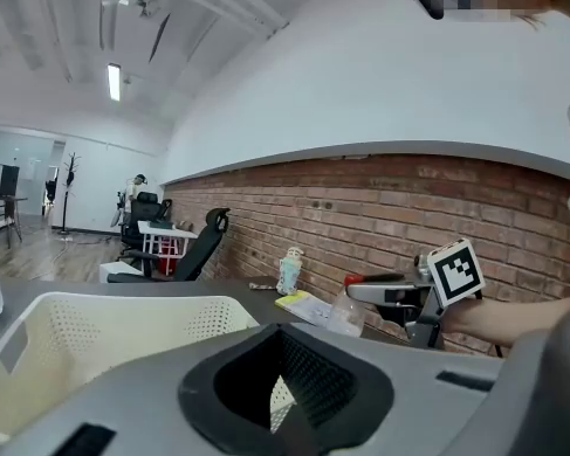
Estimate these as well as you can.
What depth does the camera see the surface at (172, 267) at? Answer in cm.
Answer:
226.3 cm.
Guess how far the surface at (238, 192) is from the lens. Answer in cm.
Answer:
136.6 cm.
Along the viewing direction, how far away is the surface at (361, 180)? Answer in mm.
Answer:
730 mm.
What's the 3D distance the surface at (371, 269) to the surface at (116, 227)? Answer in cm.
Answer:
501.1 cm.
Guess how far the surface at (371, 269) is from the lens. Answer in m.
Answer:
0.653 m.
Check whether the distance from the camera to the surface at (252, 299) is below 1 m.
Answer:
Yes.
